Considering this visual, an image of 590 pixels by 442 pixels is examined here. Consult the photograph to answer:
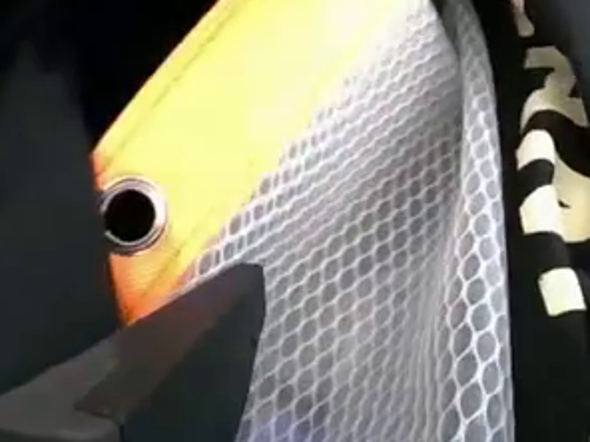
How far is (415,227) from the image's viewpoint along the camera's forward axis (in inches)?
4.97

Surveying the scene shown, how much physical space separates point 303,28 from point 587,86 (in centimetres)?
6.1

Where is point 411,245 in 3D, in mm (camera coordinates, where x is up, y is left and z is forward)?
(-5, -23, 124)

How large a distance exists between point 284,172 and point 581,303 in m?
0.059

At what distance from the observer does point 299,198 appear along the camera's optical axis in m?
0.125

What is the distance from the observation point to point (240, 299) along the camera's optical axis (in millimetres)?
92

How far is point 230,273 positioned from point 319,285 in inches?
1.02

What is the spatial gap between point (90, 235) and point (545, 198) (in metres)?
0.084

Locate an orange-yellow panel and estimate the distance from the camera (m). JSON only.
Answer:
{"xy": [264, 58], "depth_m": 0.124}

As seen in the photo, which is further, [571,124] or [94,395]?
[571,124]

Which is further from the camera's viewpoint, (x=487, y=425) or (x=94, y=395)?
(x=487, y=425)

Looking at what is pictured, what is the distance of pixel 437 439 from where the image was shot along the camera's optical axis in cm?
10.1

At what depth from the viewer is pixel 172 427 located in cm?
7.0

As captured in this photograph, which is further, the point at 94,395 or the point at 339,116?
the point at 339,116

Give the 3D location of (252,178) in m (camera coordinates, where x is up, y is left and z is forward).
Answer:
(0.008, 0.008, 0.124)

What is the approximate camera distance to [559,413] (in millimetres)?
89

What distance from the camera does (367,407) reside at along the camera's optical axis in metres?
0.111

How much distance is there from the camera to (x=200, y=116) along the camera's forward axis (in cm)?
12.3
